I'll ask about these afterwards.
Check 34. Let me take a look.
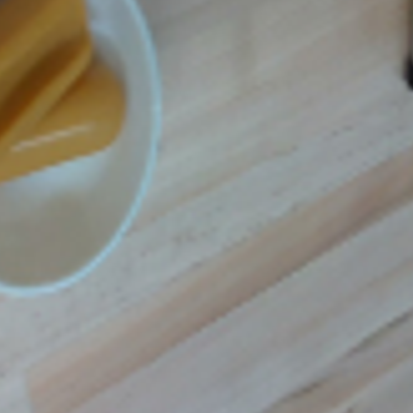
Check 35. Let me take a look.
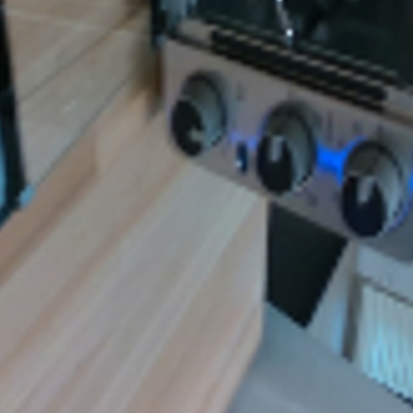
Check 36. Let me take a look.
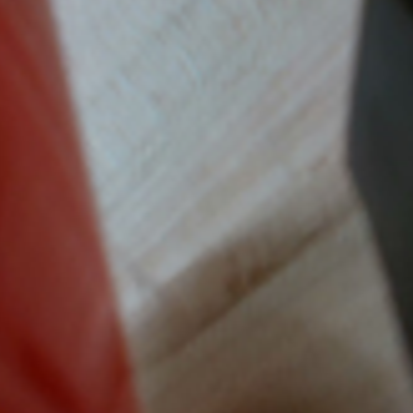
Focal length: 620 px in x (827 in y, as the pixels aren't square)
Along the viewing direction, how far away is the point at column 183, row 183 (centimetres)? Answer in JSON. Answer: {"estimate_cm": 11.6}
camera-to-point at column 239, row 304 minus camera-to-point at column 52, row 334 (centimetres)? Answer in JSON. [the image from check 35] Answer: {"estimate_cm": 32.6}
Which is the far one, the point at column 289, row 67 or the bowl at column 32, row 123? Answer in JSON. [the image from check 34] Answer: {"estimate": "point at column 289, row 67"}
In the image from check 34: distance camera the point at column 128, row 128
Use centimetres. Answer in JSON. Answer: {"estimate_cm": 29.8}
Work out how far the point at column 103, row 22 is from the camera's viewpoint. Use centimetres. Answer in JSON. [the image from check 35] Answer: {"estimate_cm": 38.8}
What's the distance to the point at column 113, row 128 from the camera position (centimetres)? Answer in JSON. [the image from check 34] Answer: {"estimate_cm": 29.4}
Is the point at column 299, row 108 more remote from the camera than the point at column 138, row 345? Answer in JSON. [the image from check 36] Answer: {"estimate": false}
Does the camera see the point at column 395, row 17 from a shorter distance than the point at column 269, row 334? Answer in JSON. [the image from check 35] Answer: {"estimate": true}
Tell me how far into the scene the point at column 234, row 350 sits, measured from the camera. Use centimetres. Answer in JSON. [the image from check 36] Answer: {"estimate_cm": 14.1}
